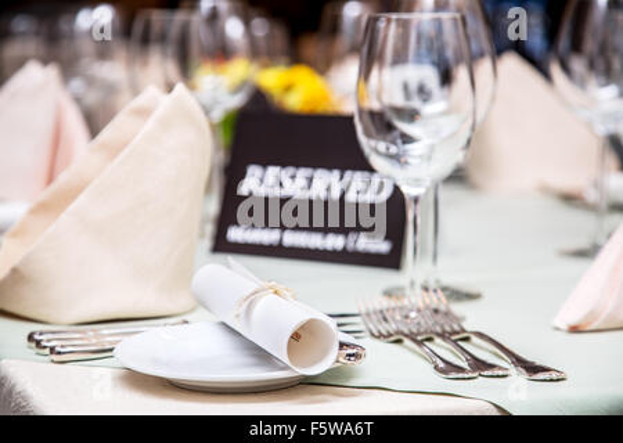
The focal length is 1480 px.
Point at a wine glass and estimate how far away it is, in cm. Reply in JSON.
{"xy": [416, 107], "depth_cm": 118.8}
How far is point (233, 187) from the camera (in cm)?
146.6
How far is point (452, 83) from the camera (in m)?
1.19
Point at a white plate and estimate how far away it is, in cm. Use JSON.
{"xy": [205, 359], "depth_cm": 100.3}
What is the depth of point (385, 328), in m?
1.13
